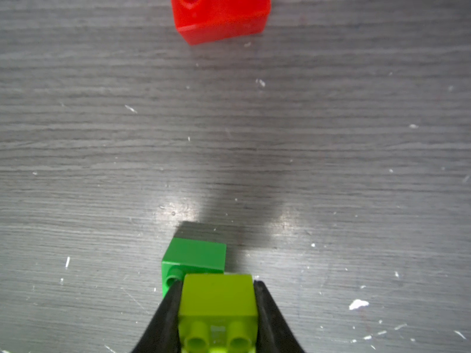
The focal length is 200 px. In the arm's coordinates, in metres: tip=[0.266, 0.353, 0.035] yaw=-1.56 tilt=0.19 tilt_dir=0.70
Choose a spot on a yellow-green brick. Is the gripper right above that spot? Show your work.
Yellow-green brick: at (217, 298)
Where the gripper would land: (225, 291)
Gap right in the image ≈ -0.002 m
Gap up in the image ≈ 0.010 m (as if seen from straight overhead; perspective puts the point's pixel below the landing spot)
Image right, in the arm's axes = (cos(yaw), sin(yaw)) = (cos(-1.56), sin(-1.56)) = (0.011, -1.000)
Image up, in the arm's axes = (-sin(yaw), cos(yaw)) = (1.000, 0.011)
Move = gap right × image right + gap up × image up = -0.002 × (0.011, -1.000) + 0.010 × (1.000, 0.011) = (0.010, 0.002) m
Target = tip + move = (0.266, 0.353) + (0.010, 0.002) = (0.276, 0.355) m
Distance to move = √(0.010² + 0.002²) = 0.010 m
Lined up (within 0.02 m)? 0.010 < 0.02, so yes
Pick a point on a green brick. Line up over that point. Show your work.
Green brick: at (195, 255)
Where the gripper would land: (225, 291)
Gap right in the image ≈ -0.017 m
Gap up in the image ≈ 0.009 m
Image right, in the arm's axes = (cos(yaw), sin(yaw)) = (cos(-1.56), sin(-1.56)) = (0.011, -1.000)
Image up, in the arm's axes = (-sin(yaw), cos(yaw)) = (1.000, 0.011)
Move = gap right × image right + gap up × image up = -0.017 × (0.011, -1.000) + 0.009 × (1.000, 0.011) = (0.009, 0.017) m
Target = tip + move = (0.266, 0.353) + (0.009, 0.017) = (0.275, 0.370) m
Distance to move = √(0.009² + 0.017²) = 0.019 m
Lined up to begin with (within 0.02 m)? 0.019 < 0.02, so yes
